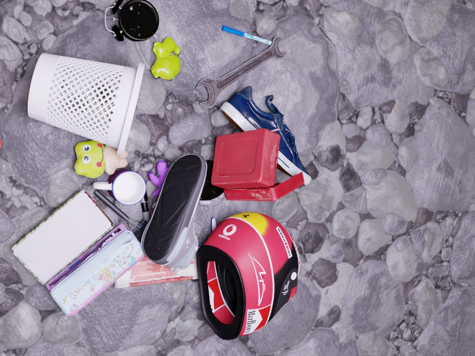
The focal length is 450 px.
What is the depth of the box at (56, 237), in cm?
99.9
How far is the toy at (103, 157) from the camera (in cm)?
100.0
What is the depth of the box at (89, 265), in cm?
99.1
